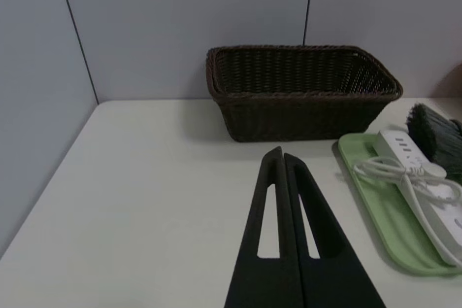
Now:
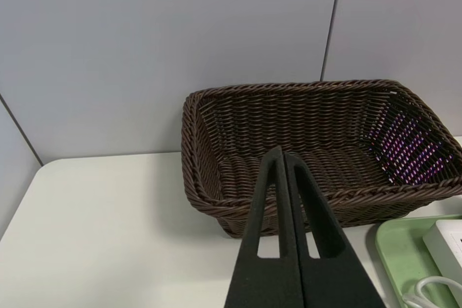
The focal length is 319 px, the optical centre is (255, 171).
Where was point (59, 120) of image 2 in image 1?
[116, 67]
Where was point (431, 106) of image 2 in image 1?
[387, 70]
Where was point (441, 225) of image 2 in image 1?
[383, 132]
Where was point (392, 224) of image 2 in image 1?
[351, 137]
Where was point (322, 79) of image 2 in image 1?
[304, 44]
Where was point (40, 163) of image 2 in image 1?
[97, 102]
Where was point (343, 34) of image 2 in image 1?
[317, 9]
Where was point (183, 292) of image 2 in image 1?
[202, 166]
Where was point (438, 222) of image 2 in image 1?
[382, 131]
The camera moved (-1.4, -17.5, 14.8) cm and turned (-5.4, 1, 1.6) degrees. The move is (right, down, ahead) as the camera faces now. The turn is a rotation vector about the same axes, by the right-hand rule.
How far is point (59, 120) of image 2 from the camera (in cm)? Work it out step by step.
Same point in image 1: (116, 67)
Lens distortion: small
Corrected for the turn = (116, 67) rotated by (5.4, -1, -1.6) degrees = (101, 36)
Parallax in y = 36 - 120 = -84 px
Pixels from centre = 36 - 171 = -135 px
Depth = (focal length * move down - pixels from centre * move ahead) / parallax = (319 * (-17.5) - (-135) * 14.8) / (-84) = (-5582.5 - (-1998)) / (-84) = -3584.5 / (-84) = 42.7 cm
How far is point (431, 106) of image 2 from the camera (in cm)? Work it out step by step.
Same point in image 1: (387, 70)
Lens distortion: small
Corrected for the turn = (387, 70) rotated by (5.4, -1, -1.6) degrees = (382, 33)
Parallax in y = 33 - 106 = -73 px
Pixels from centre = 33 - 171 = -138 px
Depth = (focal length * move down - pixels from centre * move ahead) / parallax = (319 * (-17.5) - (-138) * 14.8) / (-73) = (-5582.5 - (-2042.4)) / (-73) = -3540.1 / (-73) = 48.5 cm
